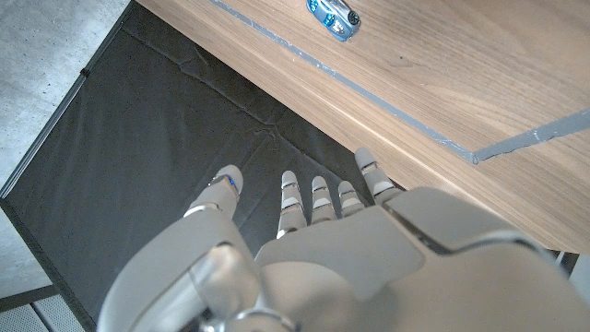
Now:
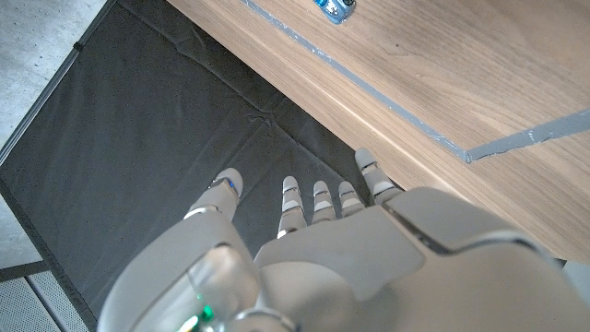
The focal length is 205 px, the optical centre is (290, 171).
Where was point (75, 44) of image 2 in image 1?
[81, 70]
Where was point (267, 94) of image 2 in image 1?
[270, 107]
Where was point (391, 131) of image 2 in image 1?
[396, 137]
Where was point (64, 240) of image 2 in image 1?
[73, 263]
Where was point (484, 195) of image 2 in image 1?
[493, 194]
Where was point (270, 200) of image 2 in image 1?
[276, 208]
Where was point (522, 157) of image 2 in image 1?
[528, 155]
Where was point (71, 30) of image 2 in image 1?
[78, 58]
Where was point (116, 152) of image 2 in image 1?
[124, 172]
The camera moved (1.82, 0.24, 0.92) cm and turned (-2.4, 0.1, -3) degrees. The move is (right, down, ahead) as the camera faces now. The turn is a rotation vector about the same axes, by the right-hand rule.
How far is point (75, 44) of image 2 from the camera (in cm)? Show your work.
Match in image 1: (81, 70)
Lens distortion: small, but non-square pixels can throw off triangulation
Estimated depth ≈ 80.2 cm
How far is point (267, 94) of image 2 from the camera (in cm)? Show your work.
Match in image 1: (270, 107)
Lens distortion: small, but non-square pixels can throw off triangulation
Estimated depth ≈ 65.9 cm
